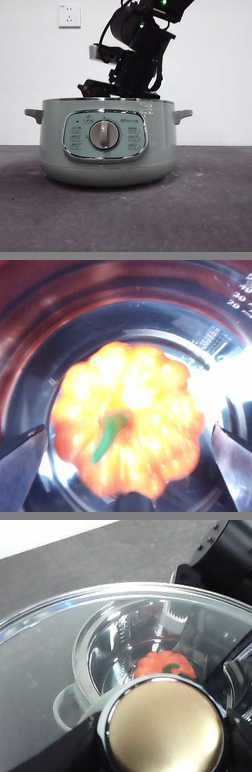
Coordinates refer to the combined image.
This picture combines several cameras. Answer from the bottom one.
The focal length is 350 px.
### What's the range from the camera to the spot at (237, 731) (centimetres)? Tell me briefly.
In this image, the depth of the spot at (237, 731) is roughly 11 centimetres.

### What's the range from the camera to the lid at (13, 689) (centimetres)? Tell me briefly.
In this image, the depth of the lid at (13, 689) is roughly 19 centimetres.

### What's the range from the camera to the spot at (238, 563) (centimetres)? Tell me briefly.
In this image, the depth of the spot at (238, 563) is roughly 30 centimetres.

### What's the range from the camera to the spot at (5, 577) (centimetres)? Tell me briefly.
In this image, the depth of the spot at (5, 577) is roughly 76 centimetres.

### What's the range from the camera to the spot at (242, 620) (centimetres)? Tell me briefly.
In this image, the depth of the spot at (242, 620) is roughly 20 centimetres.

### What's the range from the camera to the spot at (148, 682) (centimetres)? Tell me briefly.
In this image, the depth of the spot at (148, 682) is roughly 12 centimetres.

